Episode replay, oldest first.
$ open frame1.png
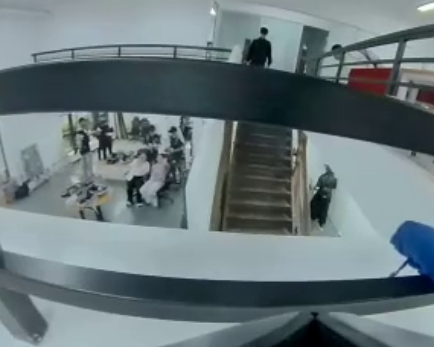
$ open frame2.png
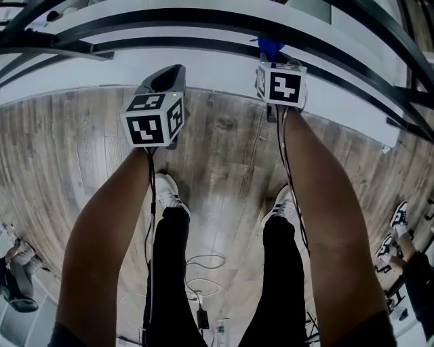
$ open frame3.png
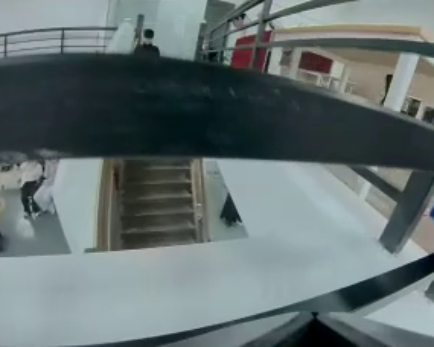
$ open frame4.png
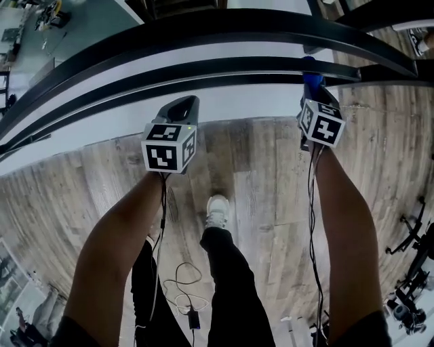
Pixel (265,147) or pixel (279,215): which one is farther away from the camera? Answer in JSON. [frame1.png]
{"value": "pixel (265,147)"}
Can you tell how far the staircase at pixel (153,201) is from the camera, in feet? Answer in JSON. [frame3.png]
{"value_ft": 13.2}
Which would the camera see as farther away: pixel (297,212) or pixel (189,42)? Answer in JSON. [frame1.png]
{"value": "pixel (189,42)"}
